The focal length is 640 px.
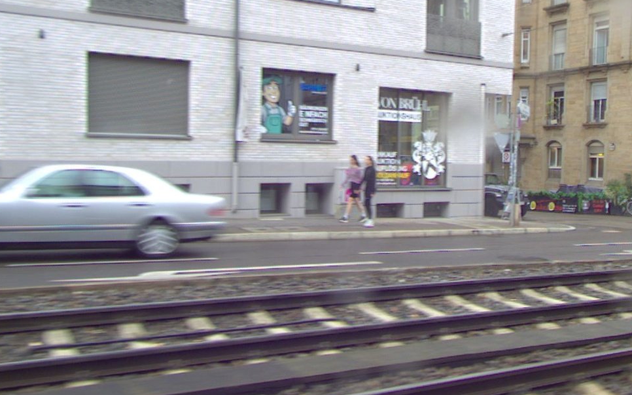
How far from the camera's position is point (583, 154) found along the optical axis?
1406 inches

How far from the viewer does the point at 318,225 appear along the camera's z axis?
15052mm

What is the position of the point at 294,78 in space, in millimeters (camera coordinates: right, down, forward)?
(-552, -3047, 17233)

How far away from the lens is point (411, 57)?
61.5 ft

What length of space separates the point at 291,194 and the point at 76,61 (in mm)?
6092

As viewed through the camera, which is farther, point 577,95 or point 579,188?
point 577,95

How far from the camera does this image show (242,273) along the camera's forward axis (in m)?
7.58

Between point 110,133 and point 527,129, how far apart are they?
29.8 m

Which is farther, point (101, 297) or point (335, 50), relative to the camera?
point (335, 50)

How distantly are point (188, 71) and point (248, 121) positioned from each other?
75.7 inches

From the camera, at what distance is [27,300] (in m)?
6.40

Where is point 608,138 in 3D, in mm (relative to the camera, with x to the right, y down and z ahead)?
(15759, -3053, 34139)

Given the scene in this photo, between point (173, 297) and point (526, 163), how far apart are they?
1404 inches

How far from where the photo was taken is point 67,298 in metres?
6.53

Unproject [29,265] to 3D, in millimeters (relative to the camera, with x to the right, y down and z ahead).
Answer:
(-3993, 921, 9185)

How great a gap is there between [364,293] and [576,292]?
9.94 ft

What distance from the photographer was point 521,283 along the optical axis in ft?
28.0

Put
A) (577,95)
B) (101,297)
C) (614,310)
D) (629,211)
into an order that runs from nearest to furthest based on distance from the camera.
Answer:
(101,297)
(614,310)
(629,211)
(577,95)

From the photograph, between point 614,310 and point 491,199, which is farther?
point 491,199

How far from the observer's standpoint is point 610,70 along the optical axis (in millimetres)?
33905

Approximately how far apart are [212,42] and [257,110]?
1.99 metres

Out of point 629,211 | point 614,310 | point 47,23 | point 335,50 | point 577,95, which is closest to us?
point 614,310

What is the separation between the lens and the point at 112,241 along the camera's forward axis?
1001 centimetres
